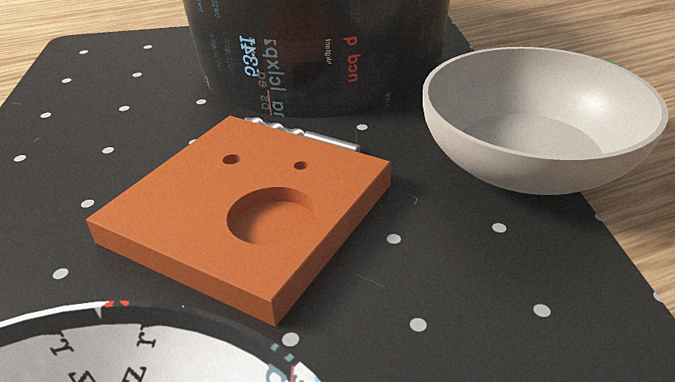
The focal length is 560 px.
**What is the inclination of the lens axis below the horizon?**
38 deg

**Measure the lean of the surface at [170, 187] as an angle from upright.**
90 deg

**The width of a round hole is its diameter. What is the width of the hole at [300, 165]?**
0.6 cm

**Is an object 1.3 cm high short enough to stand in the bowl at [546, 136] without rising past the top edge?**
yes

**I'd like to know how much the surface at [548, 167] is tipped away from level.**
86 deg

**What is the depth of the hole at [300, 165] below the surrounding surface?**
0.3 cm

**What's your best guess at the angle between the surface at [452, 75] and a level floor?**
80 deg

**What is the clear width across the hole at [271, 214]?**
3.3 cm

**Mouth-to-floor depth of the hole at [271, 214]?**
0.7 cm

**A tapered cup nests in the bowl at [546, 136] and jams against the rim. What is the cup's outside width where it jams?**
8.8 cm

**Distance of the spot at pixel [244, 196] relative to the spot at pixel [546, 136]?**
13.4 cm

